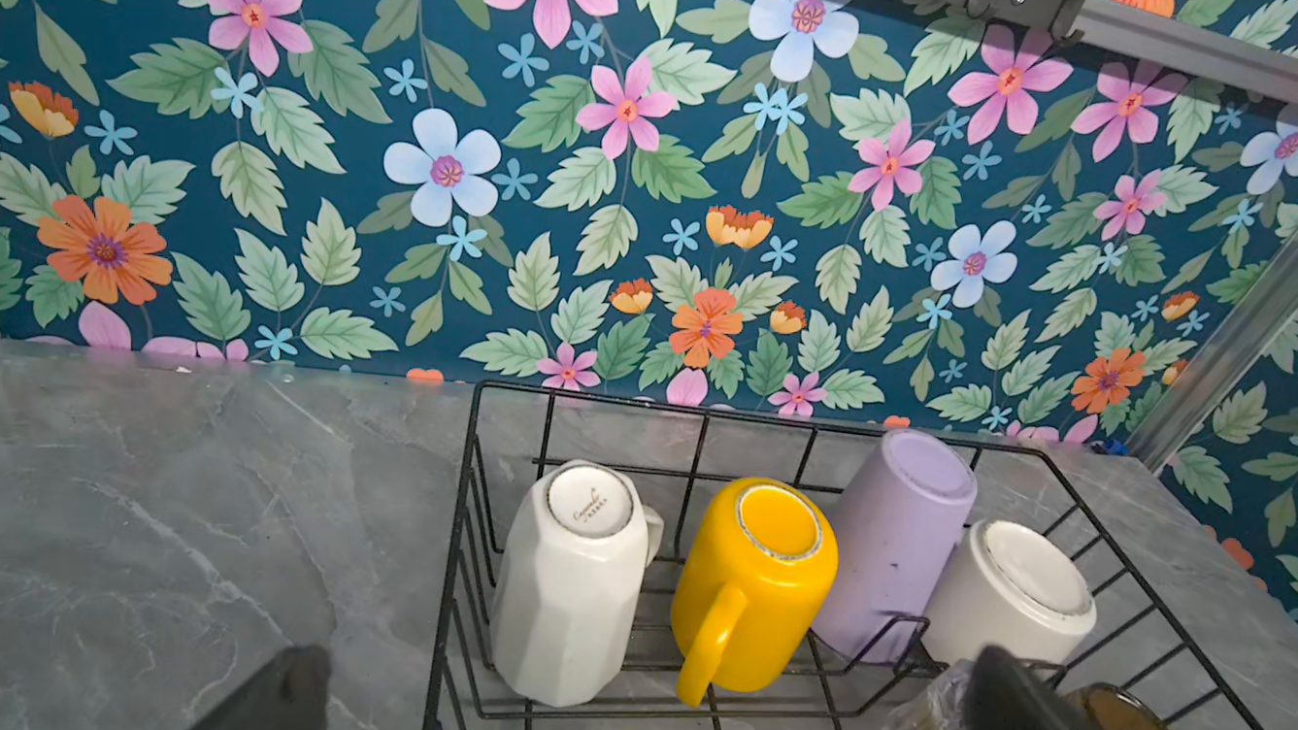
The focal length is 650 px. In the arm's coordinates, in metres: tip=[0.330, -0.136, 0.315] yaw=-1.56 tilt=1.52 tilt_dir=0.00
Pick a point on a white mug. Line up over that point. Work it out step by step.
White mug: pixel (571, 592)
Where the gripper would land: below the image
Gap right in the image: about 0.012 m
Gap up in the image: about 0.158 m
Image right, in the arm's axes = (cos(yaw), sin(yaw)) = (cos(-1.56), sin(-1.56)) = (0.011, -1.000)
Image up, in the arm's axes = (-sin(yaw), cos(yaw)) = (1.000, 0.011)
Move = gap right * image right + gap up * image up = 0.012 * (0.011, -1.000) + 0.158 * (1.000, 0.011) = (0.158, -0.010) m
New position = tip + move = (0.330, -0.136) + (0.158, -0.010) = (0.488, -0.146) m
Distance to move = sqrt(0.158^2 + (-0.010)^2) = 0.158 m
Lined up before the move (within 0.02 m)? 0.158 >= 0.02, so no
